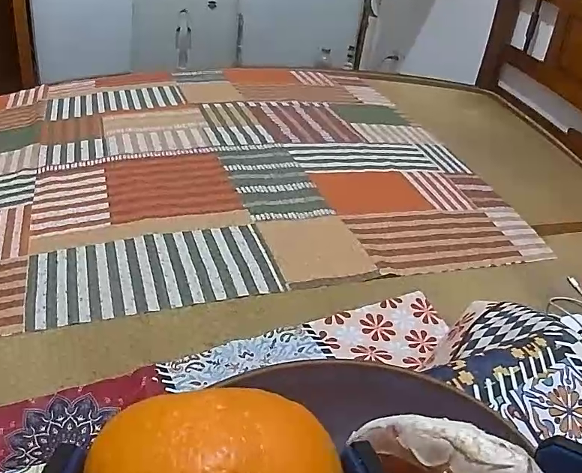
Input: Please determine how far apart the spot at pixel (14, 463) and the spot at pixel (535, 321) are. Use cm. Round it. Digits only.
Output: 44
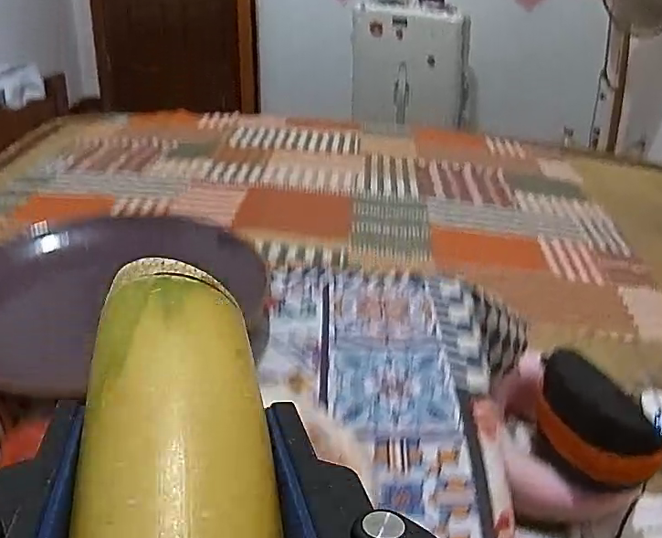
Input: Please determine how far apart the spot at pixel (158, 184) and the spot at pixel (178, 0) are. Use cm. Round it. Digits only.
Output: 199
